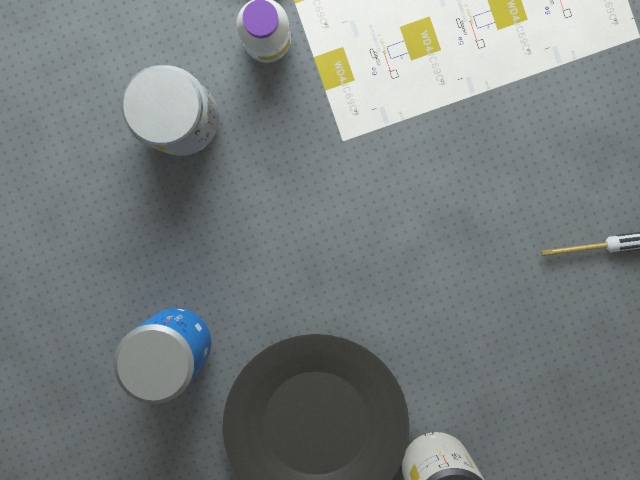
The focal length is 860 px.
> Quick one: depth of the bottle near column 264, row 30?
A: 1.25 metres
B: 0.73 metres
C: 0.42 metres
D: 0.24 metres
B
> Is the plate near column 315, row 413 set back farther from the camera than the jar near column 170, row 110?
A: Yes
B: No
A
> Camera-to-can near column 162, row 355 range?
A: 0.35 metres
B: 0.17 metres
C: 0.71 metres
C
> How far back from the lens is pixel column 615, row 289?
A: 0.83 metres
B: 1.87 metres
C: 1.24 metres
A
> Estimate how far from the lens pixel column 406, row 21 is.
A: 1.48 metres
B: 0.45 metres
C: 0.82 metres
D: 2.67 metres
C
